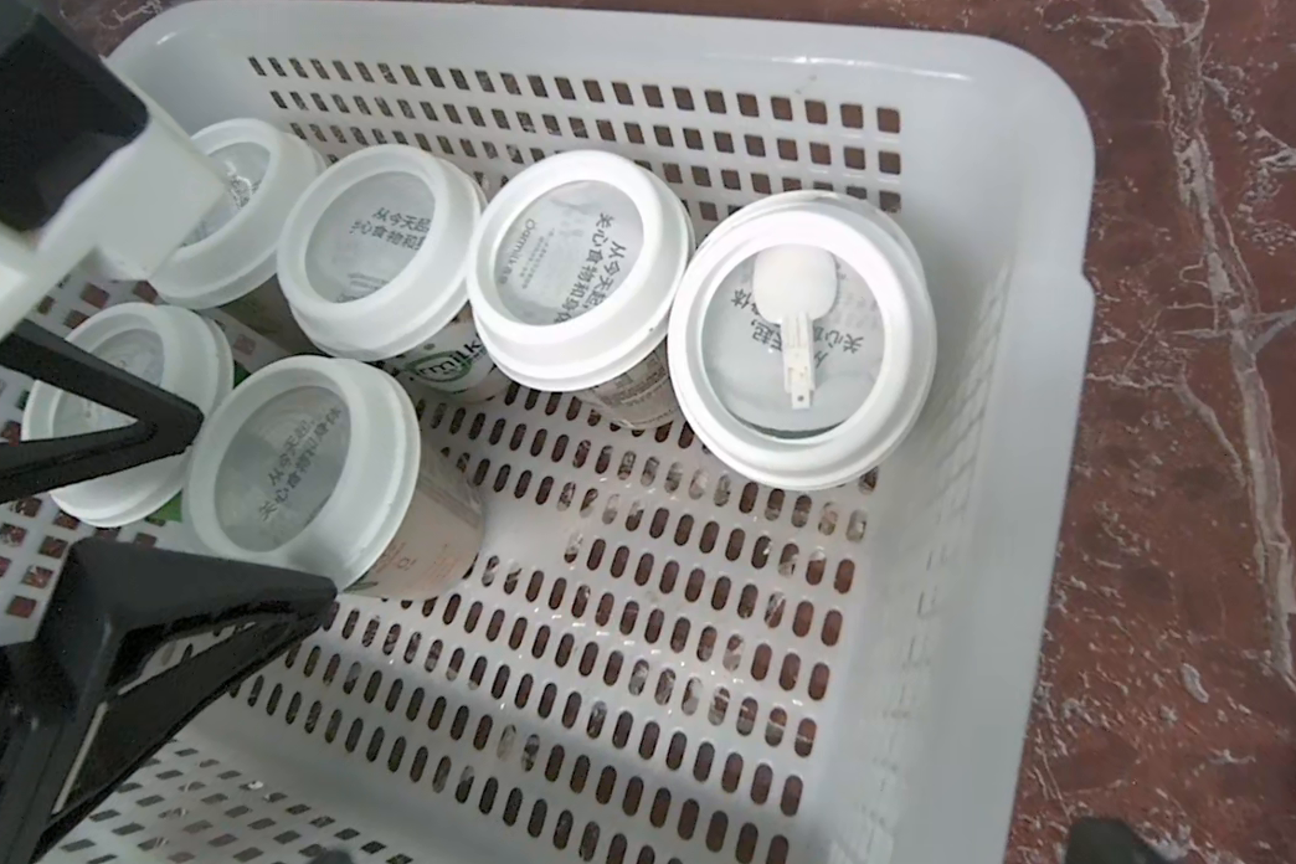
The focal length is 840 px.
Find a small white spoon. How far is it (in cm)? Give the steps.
Position in the image: (790, 324)
Edge pixels: (795, 243), (795, 409)
Apparent size = 409 - 243 = 166 px
Actual size ≈ 4.2 cm
Depth = focal length · actual size / apparent size = 840 · 4.2 / 166 = 21.3 cm
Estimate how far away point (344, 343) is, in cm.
26.9
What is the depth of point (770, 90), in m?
0.24
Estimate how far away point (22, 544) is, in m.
0.30
